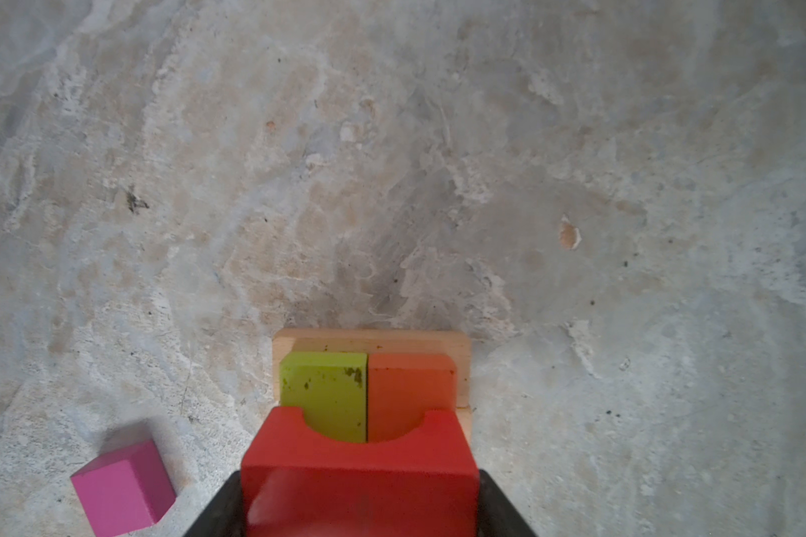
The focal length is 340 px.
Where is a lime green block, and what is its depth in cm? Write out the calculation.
Location: (322, 378)
Opposite edges: (280, 397), (366, 397)
Span in the image = 366 − 280 = 86 px
Real span ≈ 2.9 cm
Distance = focal length × real span / span in the image = 340 × 2.9 / 86 = 11.5 cm
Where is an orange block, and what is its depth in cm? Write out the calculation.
Location: (412, 382)
Opposite edges: (367, 398), (455, 398)
Span in the image = 455 − 367 = 88 px
Real span ≈ 2.9 cm
Distance = focal length × real span / span in the image = 340 × 2.9 / 88 = 11.2 cm
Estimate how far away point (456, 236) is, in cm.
13.3
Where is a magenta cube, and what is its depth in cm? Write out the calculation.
Location: (122, 484)
Opposite edges: (109, 453), (141, 528)
Span in the image = √((141 − 109)² + (528 − 453)²) = 82 px
Real span ≈ 3.3 cm
Distance = focal length × real span / span in the image = 340 × 3.3 / 82 = 13.7 cm
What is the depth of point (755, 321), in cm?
13.0
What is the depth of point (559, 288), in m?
0.133
